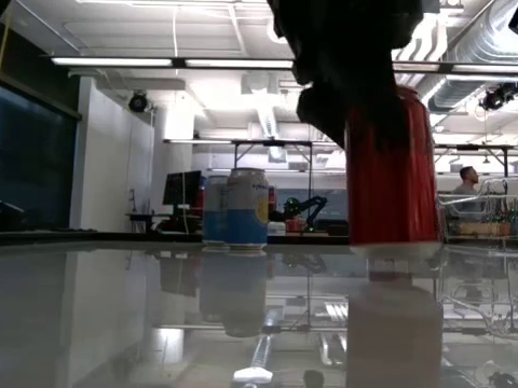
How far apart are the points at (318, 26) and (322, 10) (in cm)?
1.3
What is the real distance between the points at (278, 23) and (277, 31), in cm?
1.4
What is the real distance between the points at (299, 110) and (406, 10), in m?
0.125
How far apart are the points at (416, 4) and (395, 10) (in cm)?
1.7
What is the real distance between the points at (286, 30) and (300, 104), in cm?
7.2
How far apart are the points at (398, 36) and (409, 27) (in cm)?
1.2
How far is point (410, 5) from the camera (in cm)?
27.1
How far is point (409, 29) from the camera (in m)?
0.297
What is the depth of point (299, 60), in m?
0.280
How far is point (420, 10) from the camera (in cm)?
27.1
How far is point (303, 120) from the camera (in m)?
0.345
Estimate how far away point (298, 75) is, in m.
0.303
